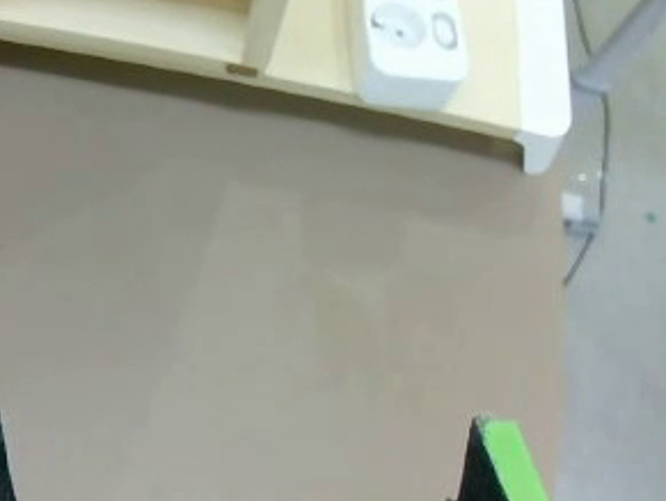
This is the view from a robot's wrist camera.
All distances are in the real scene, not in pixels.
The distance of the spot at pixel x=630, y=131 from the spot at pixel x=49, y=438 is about 163.9 centimetres.
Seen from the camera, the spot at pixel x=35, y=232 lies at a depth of 52.7 centimetres.
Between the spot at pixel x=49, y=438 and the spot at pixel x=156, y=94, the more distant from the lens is the spot at pixel x=156, y=94.
